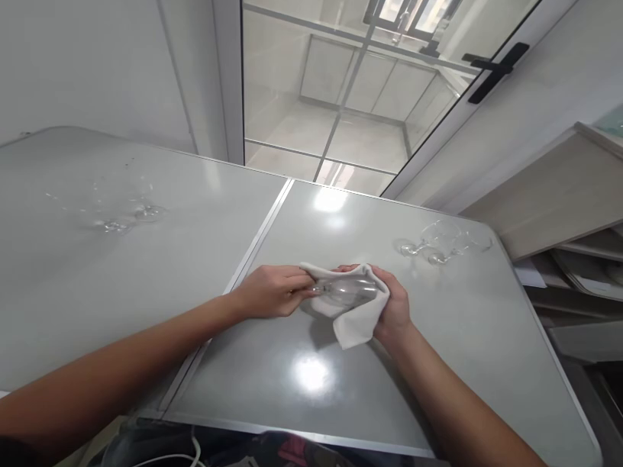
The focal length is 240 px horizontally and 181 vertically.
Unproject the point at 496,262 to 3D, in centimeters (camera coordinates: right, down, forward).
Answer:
(43.6, 8.8, 54.4)

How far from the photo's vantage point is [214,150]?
0.949m

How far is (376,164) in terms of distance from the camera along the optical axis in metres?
1.954

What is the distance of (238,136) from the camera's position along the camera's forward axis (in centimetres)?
93.3

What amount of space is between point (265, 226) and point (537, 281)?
0.886 m

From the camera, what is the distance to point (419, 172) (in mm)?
913

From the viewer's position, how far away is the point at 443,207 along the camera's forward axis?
2.582 feet

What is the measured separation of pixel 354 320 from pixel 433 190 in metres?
0.730

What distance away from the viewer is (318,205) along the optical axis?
3.420m

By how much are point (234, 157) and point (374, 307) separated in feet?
3.242

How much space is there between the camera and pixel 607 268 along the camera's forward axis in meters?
0.800

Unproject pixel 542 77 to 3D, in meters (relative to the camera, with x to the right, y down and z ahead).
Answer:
(0.565, -0.507, 0.512)

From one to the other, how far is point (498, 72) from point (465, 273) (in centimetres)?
70.9

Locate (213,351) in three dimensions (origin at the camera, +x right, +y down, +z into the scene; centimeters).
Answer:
(-13.5, 21.5, 35.5)

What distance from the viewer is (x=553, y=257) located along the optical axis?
30.70 inches

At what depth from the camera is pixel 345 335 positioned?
318mm

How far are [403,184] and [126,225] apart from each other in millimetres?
952
